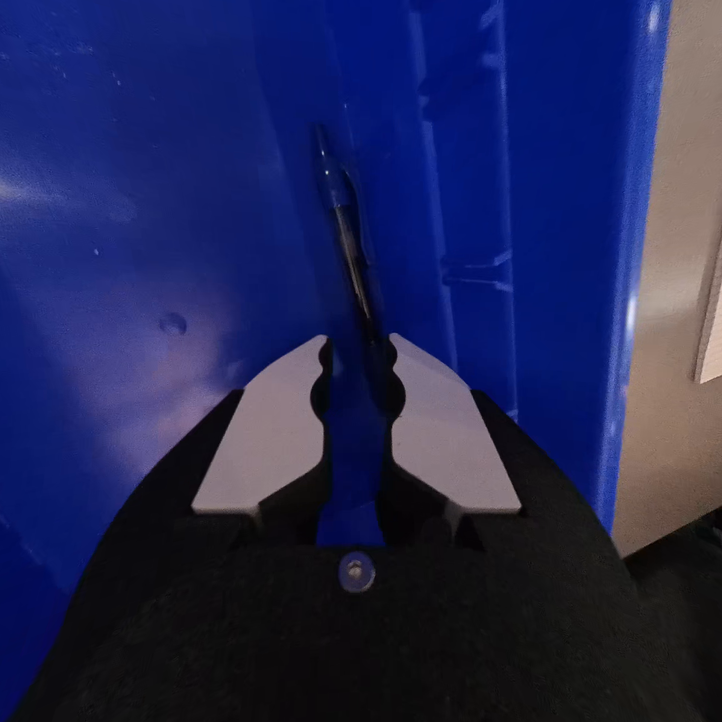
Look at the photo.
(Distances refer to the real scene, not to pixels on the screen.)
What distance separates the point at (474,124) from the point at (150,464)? 17.6 cm
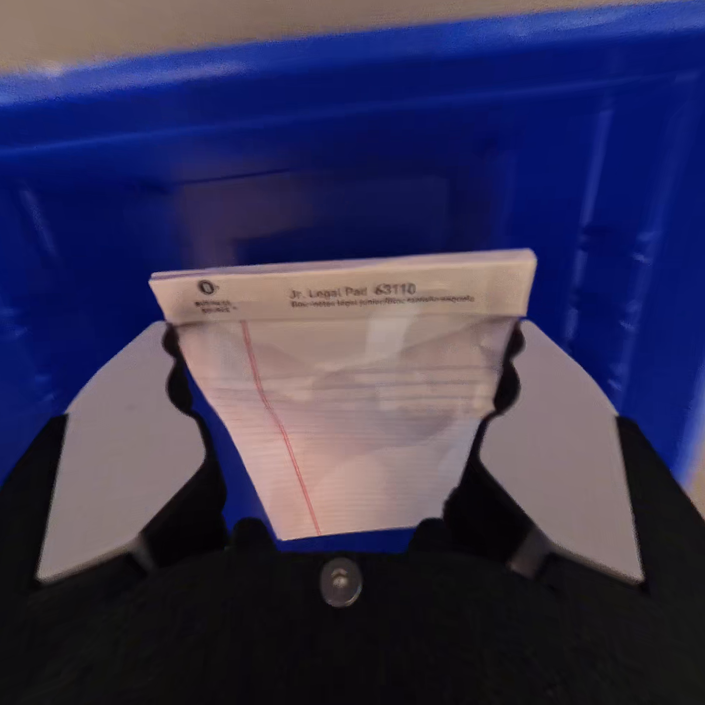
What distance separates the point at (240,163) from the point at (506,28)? 10.2 cm
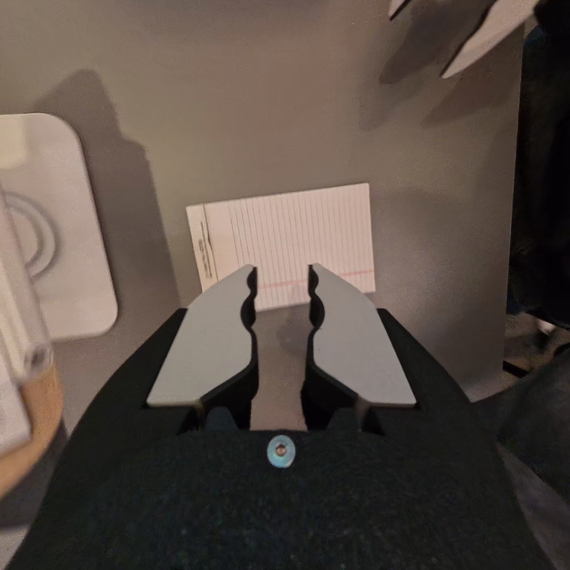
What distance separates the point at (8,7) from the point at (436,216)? 47.2 cm
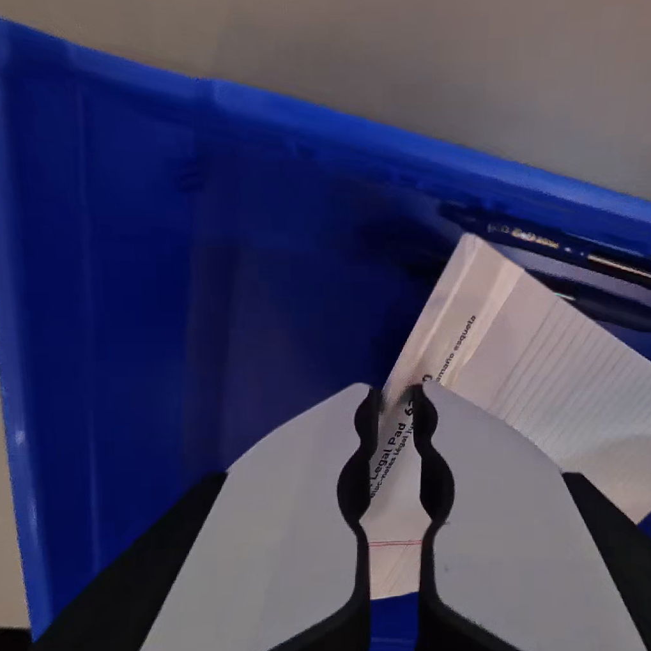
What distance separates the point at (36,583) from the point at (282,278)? 12.8 cm
